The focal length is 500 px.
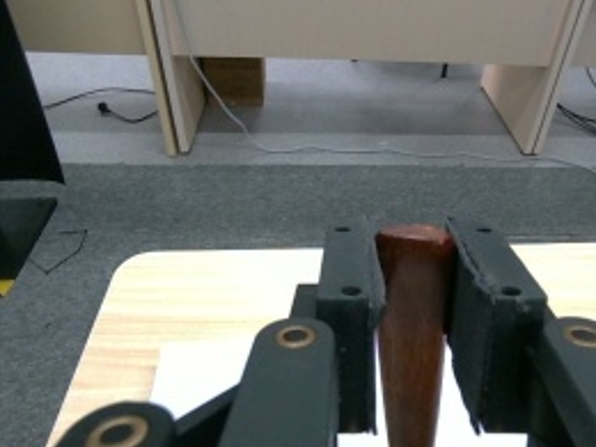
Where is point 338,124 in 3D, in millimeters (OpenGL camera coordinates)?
(153, 364, -1833)

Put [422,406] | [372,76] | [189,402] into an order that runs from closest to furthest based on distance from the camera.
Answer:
1. [422,406]
2. [189,402]
3. [372,76]

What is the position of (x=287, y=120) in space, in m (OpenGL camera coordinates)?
(-0.031, 0.381, -1.860)

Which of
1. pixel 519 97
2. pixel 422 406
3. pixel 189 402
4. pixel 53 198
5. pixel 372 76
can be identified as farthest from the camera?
pixel 372 76

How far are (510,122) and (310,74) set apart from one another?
86.9cm

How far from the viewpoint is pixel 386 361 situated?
0.308 ft

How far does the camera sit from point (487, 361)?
7.4 centimetres

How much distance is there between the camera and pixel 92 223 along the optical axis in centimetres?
141.2

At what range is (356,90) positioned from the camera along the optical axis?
205.1 centimetres

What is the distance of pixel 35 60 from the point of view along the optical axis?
7.317ft

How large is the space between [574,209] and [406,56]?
2.277 feet

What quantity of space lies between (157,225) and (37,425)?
1.856ft

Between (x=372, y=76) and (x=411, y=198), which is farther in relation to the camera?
(x=372, y=76)

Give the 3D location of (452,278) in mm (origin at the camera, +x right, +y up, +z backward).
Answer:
(30, -11, -92)

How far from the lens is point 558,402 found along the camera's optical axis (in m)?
0.060

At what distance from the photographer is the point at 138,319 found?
0.348 meters

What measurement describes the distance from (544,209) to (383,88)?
0.914 m

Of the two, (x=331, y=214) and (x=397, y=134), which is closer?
(x=331, y=214)

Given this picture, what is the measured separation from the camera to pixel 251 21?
1.399 meters

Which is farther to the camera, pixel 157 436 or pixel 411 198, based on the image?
pixel 411 198

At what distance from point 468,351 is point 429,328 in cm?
1.0

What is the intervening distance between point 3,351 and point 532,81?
1.649 m

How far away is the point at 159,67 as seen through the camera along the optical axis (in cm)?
148.6
